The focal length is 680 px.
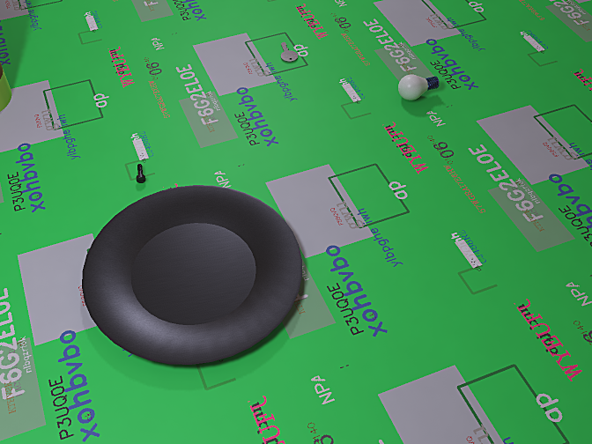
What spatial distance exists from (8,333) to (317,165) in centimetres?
40.7

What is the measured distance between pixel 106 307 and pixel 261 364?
0.17 m

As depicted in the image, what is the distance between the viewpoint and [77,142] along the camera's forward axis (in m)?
0.87

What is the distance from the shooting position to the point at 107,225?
2.504 ft

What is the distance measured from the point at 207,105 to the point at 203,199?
0.18 m

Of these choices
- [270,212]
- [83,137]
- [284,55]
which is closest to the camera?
[270,212]

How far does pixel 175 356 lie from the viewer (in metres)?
0.66

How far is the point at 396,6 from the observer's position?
1077 mm

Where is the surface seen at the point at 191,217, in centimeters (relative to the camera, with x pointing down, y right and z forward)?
(-0.6, -12.1, 78.4)

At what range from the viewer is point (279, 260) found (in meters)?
0.74

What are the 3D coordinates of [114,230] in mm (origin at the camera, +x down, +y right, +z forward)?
(9, -205, 761)

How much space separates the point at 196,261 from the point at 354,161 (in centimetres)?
24.4

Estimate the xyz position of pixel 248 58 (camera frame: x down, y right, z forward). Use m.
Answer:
(-0.238, -0.069, 0.986)

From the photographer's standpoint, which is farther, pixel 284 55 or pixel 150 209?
pixel 284 55

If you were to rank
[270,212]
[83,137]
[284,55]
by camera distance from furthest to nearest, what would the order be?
[284,55]
[83,137]
[270,212]

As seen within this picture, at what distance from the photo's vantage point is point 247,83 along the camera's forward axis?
37.43 inches

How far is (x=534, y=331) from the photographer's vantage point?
27.79 inches

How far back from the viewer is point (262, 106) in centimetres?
92.0

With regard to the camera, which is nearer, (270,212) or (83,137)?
(270,212)

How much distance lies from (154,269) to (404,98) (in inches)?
16.34

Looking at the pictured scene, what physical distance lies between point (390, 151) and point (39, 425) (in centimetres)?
51.7

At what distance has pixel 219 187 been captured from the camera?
0.81 metres
